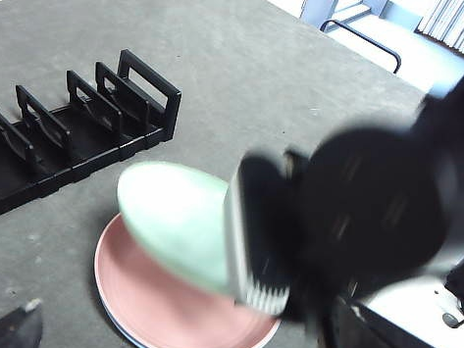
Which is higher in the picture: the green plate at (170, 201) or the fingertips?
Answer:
the green plate at (170, 201)
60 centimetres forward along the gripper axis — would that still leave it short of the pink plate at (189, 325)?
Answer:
no
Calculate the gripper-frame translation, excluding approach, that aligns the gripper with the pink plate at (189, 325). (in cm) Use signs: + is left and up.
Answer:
+0.1, -19.9
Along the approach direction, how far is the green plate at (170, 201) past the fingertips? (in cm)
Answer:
28.8
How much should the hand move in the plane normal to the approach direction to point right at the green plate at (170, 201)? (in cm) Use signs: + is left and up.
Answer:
+2.0, -7.3
